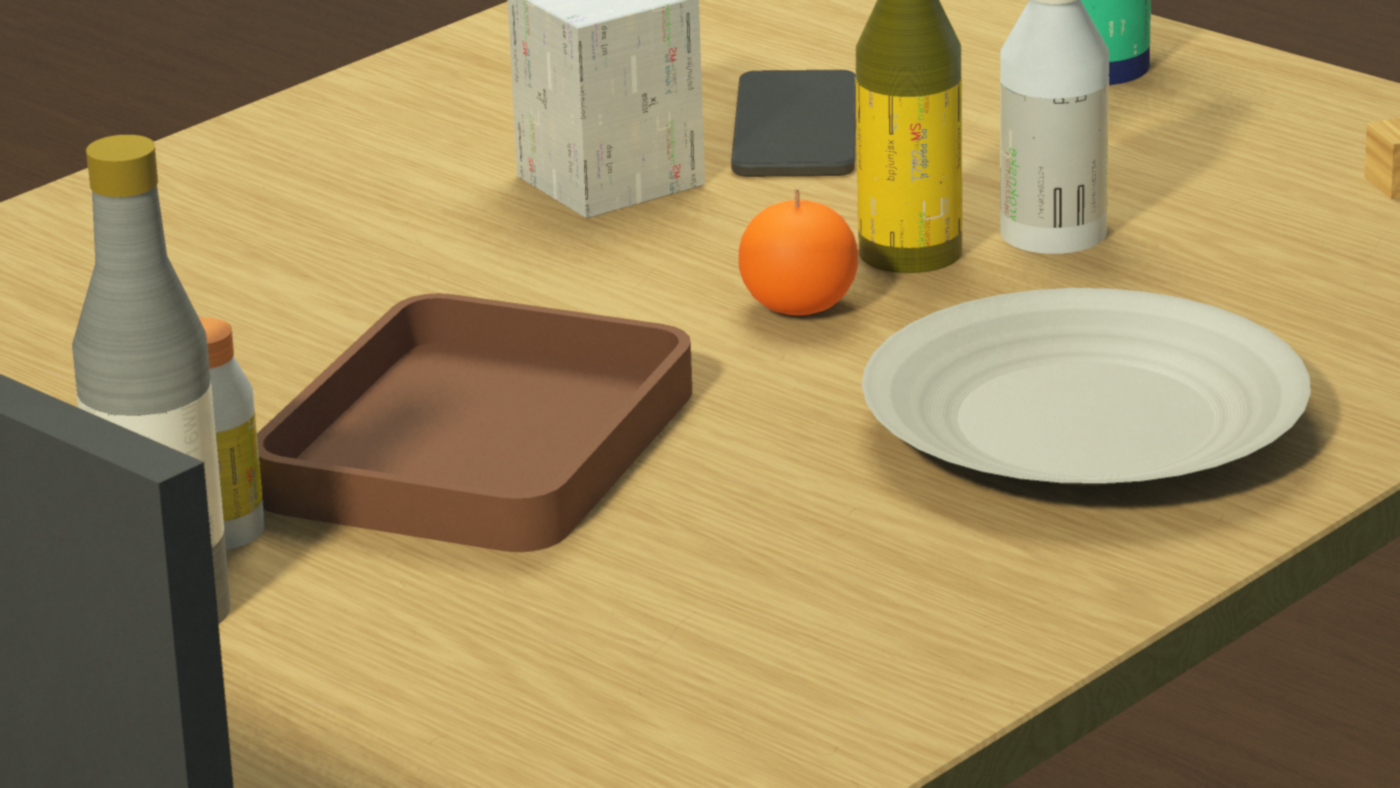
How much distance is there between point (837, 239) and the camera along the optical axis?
2.212 metres

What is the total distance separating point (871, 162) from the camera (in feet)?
7.431

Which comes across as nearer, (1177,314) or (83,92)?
(1177,314)

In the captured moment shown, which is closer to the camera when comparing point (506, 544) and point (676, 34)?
point (506, 544)

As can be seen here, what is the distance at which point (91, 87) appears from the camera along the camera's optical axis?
438.5cm

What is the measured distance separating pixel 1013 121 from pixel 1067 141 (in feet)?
0.102

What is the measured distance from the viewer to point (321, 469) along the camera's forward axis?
6.668 feet

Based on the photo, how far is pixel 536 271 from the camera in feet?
7.546

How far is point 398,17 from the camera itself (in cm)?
454.0

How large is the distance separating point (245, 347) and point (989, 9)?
0.620 m

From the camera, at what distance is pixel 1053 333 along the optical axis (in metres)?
2.183

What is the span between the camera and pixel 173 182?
2.425 meters

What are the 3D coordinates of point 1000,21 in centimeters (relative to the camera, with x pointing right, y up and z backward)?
(18.4, 22.8, -261.3)

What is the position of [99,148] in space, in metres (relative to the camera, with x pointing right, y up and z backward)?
(-0.263, 0.107, -1.869)

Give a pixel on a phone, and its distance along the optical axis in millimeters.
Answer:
(795, 123), 2455 millimeters

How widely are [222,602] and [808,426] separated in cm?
32.8

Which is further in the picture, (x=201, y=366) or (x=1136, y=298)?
(x=1136, y=298)

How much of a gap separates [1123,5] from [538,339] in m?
0.490

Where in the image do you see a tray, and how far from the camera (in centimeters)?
(475, 421), 213.1 centimeters
